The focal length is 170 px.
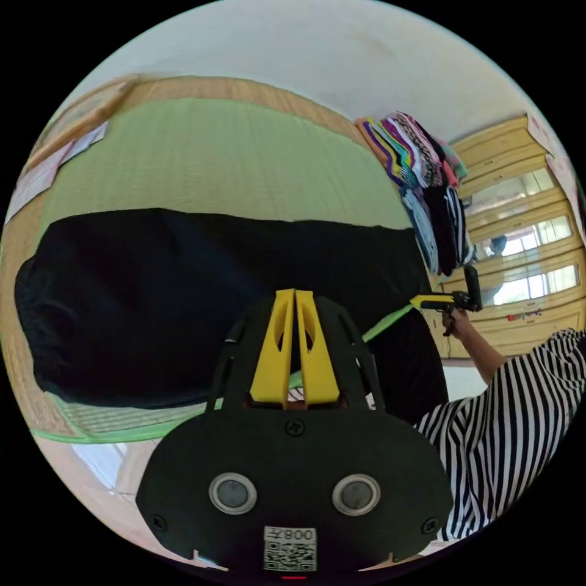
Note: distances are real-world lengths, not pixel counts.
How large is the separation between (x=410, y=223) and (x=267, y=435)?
1.06m

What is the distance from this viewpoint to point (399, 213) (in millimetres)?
700

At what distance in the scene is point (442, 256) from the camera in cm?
70.9

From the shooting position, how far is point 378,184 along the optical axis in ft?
2.12

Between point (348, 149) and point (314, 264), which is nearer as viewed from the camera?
point (314, 264)

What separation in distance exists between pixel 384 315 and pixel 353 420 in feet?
1.52

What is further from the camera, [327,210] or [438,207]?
[438,207]

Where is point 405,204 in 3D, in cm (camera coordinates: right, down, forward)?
(60.4, -52.7, 75.8)

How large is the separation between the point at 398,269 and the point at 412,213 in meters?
0.50

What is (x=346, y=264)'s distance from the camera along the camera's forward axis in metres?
0.39

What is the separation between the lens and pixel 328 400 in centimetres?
6.2

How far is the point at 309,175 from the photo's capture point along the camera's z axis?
41.8cm

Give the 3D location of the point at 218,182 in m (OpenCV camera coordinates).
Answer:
(-0.155, -0.231, 0.276)

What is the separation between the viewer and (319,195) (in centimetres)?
42.3

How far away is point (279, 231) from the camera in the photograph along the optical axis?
1.038 ft

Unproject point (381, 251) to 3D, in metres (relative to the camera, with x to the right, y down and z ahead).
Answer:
(0.269, -0.150, 0.495)

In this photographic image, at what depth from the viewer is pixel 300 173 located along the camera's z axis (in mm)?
400

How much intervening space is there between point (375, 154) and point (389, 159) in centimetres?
10.2

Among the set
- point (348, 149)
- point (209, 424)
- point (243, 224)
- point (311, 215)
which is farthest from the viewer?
point (348, 149)

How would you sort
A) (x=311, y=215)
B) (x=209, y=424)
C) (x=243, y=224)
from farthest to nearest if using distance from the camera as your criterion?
1. (x=311, y=215)
2. (x=243, y=224)
3. (x=209, y=424)

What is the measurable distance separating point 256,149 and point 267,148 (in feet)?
0.14

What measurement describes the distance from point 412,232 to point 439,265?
10.04 inches
